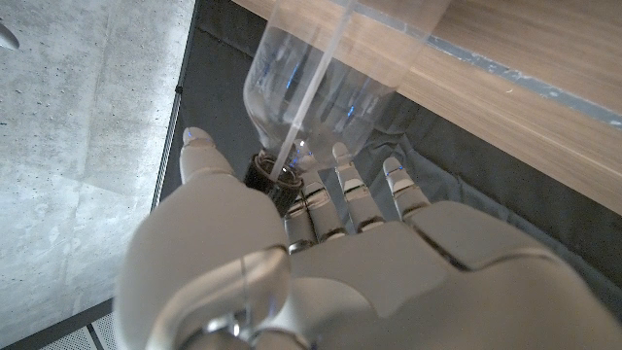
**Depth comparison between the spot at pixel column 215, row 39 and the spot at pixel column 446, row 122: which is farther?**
I think the spot at pixel column 215, row 39.

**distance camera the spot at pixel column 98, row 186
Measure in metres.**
I'd say 0.878 m.

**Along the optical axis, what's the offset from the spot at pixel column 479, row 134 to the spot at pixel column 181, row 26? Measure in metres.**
Around 0.414 m deeper.

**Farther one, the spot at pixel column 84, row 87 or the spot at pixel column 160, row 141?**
That would be the spot at pixel column 160, row 141.

